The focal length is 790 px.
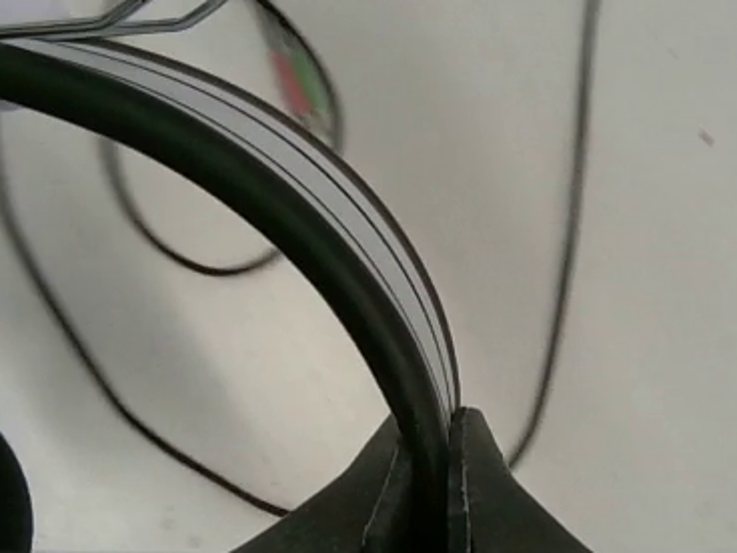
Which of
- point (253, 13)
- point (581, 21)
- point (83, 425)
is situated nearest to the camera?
point (83, 425)

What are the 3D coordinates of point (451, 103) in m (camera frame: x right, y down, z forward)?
(0.048, -0.098, 0.450)

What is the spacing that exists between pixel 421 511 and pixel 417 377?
2.2 cm

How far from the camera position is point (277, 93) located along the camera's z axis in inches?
17.11

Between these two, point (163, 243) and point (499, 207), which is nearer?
point (163, 243)

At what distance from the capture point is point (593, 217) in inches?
18.02

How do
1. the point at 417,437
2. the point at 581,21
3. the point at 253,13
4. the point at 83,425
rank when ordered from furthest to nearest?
1. the point at 581,21
2. the point at 253,13
3. the point at 83,425
4. the point at 417,437

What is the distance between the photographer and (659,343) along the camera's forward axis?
0.457 m

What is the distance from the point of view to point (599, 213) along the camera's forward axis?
0.459 metres

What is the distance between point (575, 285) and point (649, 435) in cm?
10.2

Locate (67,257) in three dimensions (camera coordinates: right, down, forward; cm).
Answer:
(-14.7, -0.8, 40.9)

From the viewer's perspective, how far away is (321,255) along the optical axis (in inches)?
4.27

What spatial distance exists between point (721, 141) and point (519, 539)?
46.2cm

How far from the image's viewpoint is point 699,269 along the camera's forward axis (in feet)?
1.529

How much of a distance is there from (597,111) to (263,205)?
1.308ft

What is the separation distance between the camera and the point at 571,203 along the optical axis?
0.456 meters

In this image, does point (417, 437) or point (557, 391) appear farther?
point (557, 391)

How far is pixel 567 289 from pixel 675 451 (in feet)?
0.396

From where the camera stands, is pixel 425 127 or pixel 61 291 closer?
pixel 61 291

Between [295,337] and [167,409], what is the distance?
74mm

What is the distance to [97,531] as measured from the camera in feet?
1.302

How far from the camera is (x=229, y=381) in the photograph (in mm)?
415

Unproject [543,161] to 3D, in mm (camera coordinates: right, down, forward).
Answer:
(103, -67, 456)
